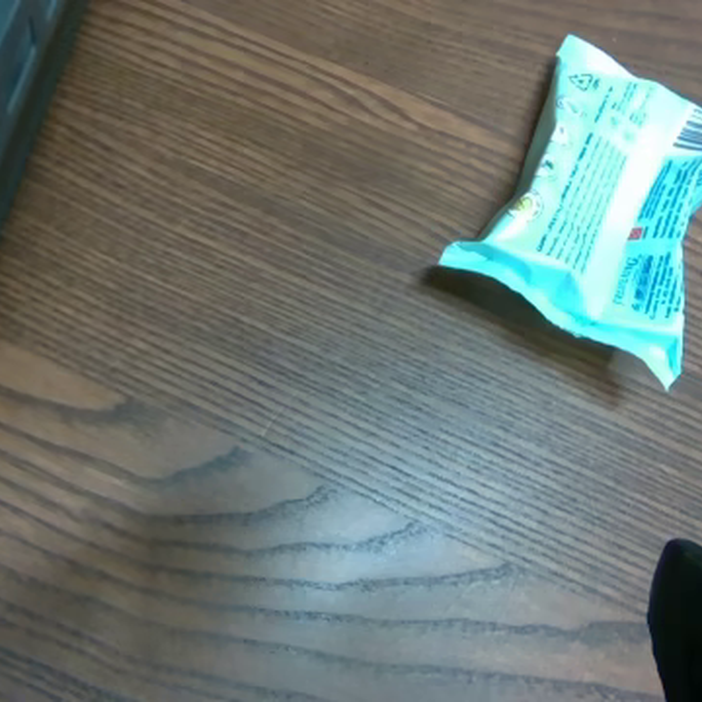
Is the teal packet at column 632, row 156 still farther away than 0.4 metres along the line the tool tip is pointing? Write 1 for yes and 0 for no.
0
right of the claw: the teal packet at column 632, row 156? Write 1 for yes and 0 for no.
1
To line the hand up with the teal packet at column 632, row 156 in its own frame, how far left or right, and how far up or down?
right 0.118 metres, up 0.036 metres
